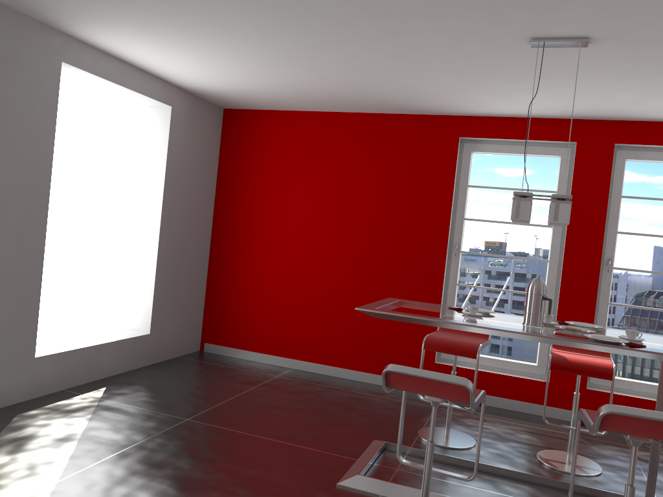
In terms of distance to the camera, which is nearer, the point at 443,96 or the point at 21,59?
the point at 21,59

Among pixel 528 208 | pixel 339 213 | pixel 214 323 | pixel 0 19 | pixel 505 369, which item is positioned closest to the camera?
pixel 528 208

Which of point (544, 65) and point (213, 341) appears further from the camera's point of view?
point (213, 341)

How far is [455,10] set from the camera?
2.95 metres

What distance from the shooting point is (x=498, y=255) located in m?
5.28

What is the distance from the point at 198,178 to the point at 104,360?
6.57 ft

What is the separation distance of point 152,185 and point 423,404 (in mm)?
3147

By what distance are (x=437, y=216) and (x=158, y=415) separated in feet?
9.70

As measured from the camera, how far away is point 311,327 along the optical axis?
18.9 feet

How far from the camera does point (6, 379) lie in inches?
152

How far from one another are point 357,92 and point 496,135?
53.0 inches

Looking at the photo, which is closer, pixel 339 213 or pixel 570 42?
pixel 570 42

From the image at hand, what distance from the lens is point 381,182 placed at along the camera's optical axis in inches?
218

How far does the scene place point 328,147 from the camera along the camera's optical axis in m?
5.71

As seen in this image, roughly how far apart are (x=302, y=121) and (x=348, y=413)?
2915mm

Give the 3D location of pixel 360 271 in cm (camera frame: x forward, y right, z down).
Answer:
(559, 29, 22)

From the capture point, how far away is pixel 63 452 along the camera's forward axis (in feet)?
10.7

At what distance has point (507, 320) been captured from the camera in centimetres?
332

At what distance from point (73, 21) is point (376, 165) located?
286cm

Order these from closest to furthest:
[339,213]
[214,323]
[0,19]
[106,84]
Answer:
[0,19] < [106,84] < [339,213] < [214,323]

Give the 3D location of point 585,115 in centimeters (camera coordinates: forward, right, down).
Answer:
(481, 213, -112)

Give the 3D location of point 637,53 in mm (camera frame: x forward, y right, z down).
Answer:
(3281, 1748, -1115)

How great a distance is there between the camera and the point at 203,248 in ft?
19.8
